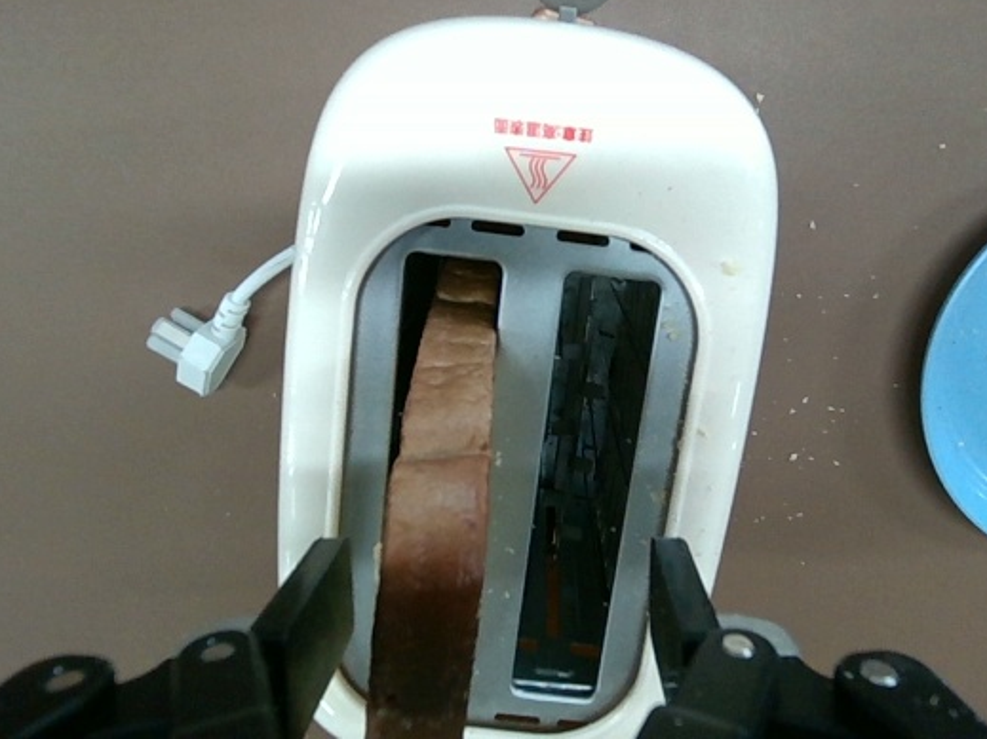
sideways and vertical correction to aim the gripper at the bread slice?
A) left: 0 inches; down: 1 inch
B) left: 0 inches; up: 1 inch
B
